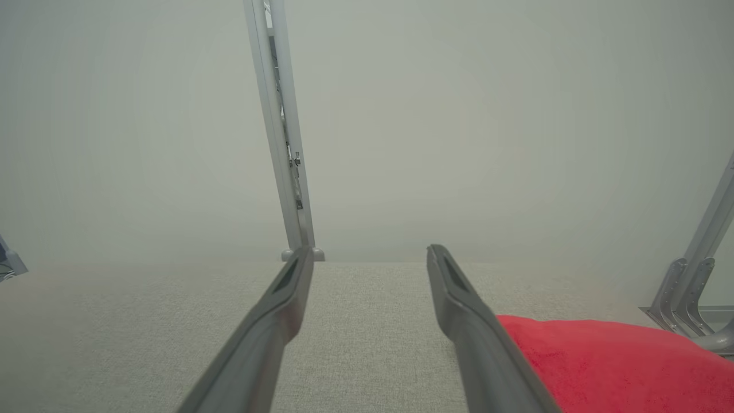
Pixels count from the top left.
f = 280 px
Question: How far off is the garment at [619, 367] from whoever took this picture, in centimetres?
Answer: 20.2

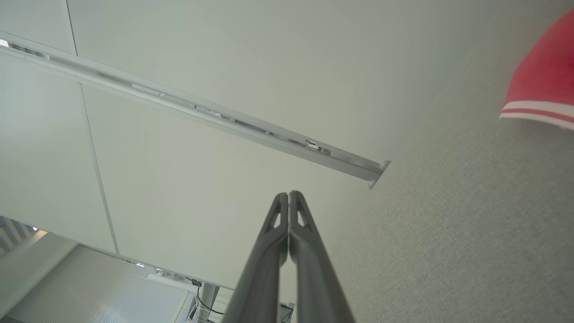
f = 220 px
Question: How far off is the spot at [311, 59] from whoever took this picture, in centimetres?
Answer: 57.6

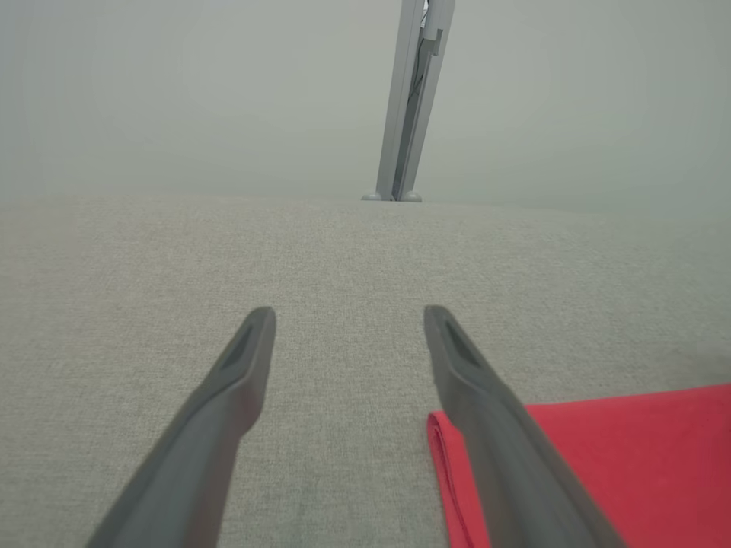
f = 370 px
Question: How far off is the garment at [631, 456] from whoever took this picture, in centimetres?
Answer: 18.7

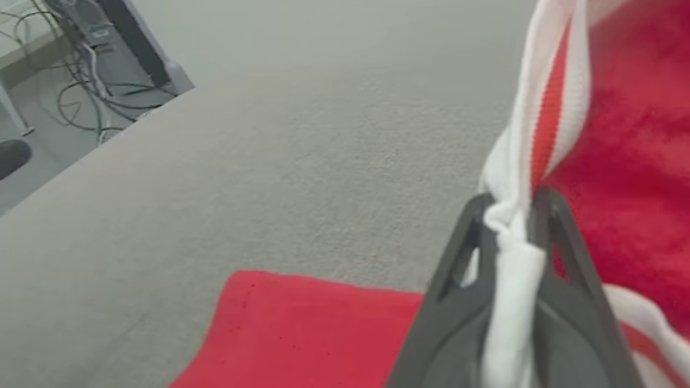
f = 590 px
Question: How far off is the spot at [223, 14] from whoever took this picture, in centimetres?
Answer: 112.6

